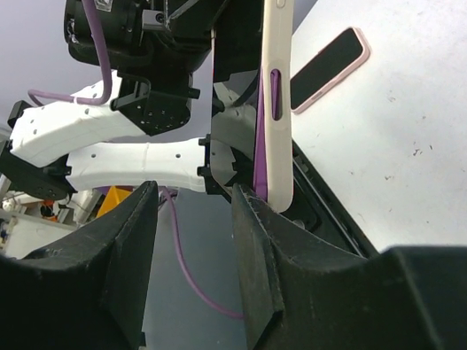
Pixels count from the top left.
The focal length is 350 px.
Left/right offset of the beige case near (277, 9) with respect to the end effector?
[A] 0.031m to the right
[B] 0.031m to the left
A
remaining end effector advance to the beige case near (277, 9)?
[A] 0.086m
[B] 0.410m
[C] 0.188m
[D] 0.040m
D
